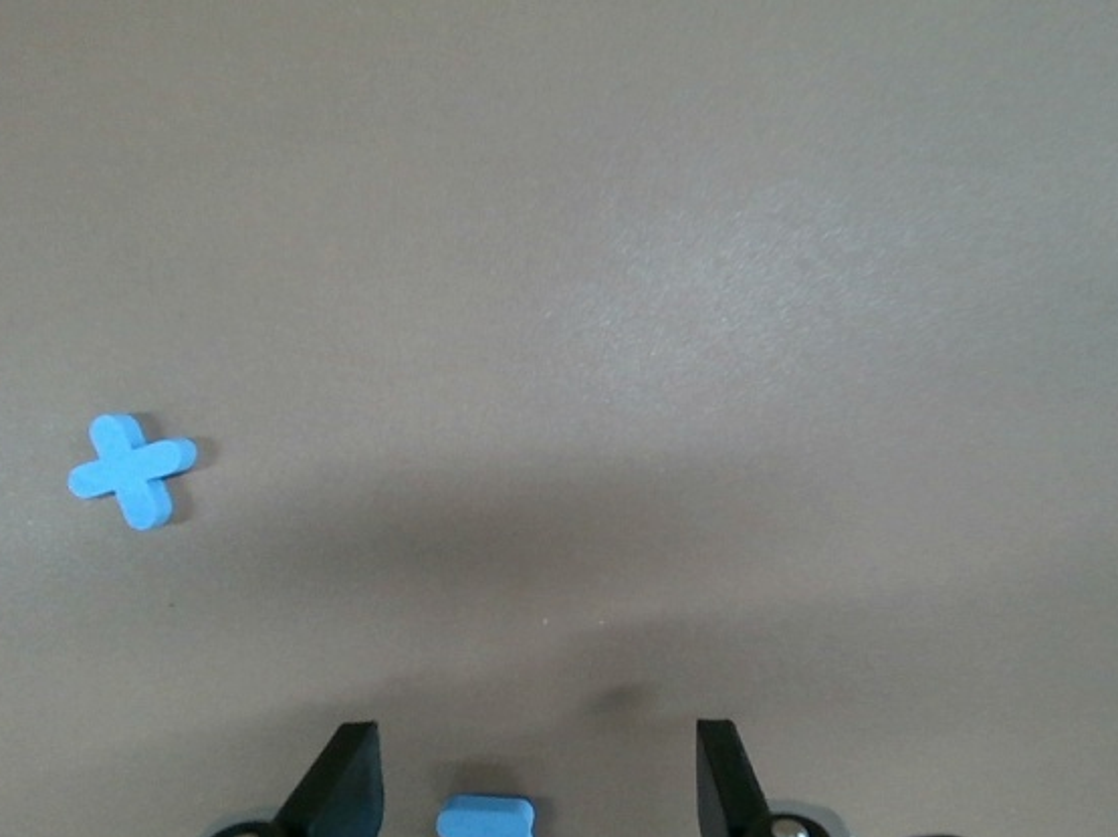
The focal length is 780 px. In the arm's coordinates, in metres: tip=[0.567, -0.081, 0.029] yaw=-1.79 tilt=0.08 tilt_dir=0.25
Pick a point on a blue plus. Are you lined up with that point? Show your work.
Blue plus: at (132, 466)
Going straight down, the gripper lands at: (548, 698)
Gap right in the image ≈ -0.102 m
Gap up in the image ≈ 0.060 m
Image right, in the arm's axes = (cos(yaw), sin(yaw)) = (cos(-1.79), sin(-1.79)) = (-0.217, -0.976)
Image up, in the arm's axes = (-sin(yaw), cos(yaw)) = (0.976, -0.217)
Move = gap right · image right + gap up · image up = -0.102 · (-0.217, -0.976) + 0.060 · (0.976, -0.217) = (0.081, 0.087) m
New position = tip + move = (0.567, -0.081) + (0.081, 0.087) = (0.648, 0.006) m
Distance to move = √(0.081² + 0.087²) = 0.119 m
Lined up (within 0.02 m)? 0.119 ≥ 0.02, so no
